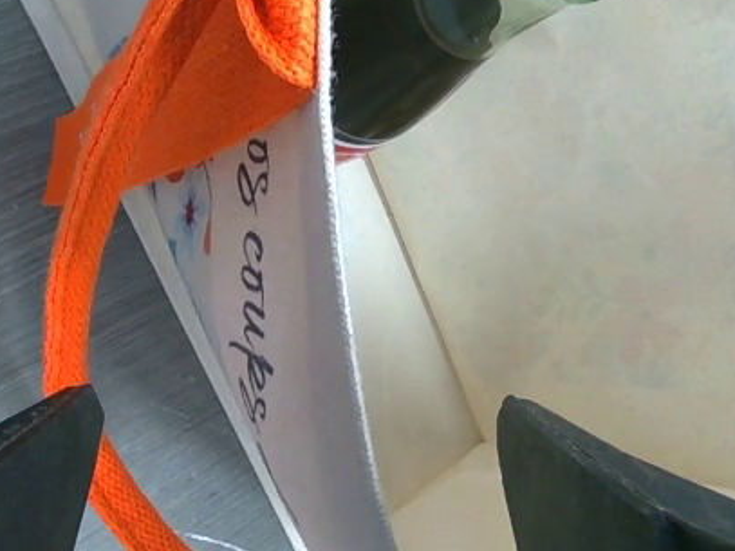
**Question:** Pixel 730,329 is how far from the camera? (Unit: centimeters) Roughly is fine.
**Answer:** Around 29 centimetres.

**Question:** Pixel 638,441 is how far from the camera? (Unit: centimeters) Roughly is fine.
**Answer:** Around 33 centimetres.

**Question:** Pixel 685,156 is how far from the camera? (Unit: centimeters) Roughly is fine.
**Answer:** Around 29 centimetres.

**Question:** Pixel 40,445 is how far from the camera? (Unit: centimeters) Roughly is fine.
**Answer:** Around 11 centimetres.

**Question:** Pixel 309,102 is how far from the camera? (Unit: centimeters) Roughly is fine.
**Answer:** Around 11 centimetres.

**Question:** Pixel 600,501 is how far from the camera? (Unit: centimeters) Roughly is fine.
**Answer:** Around 10 centimetres.

**Question:** Pixel 730,329 from pixel 685,156, distance? (Unit: centimeters) Roughly is fine.
**Answer:** Around 7 centimetres.

**Question:** does pixel 454,255 sit further than 90 centimetres away from the lens
Write 1 for yes and 0 for no.
**Answer:** 0

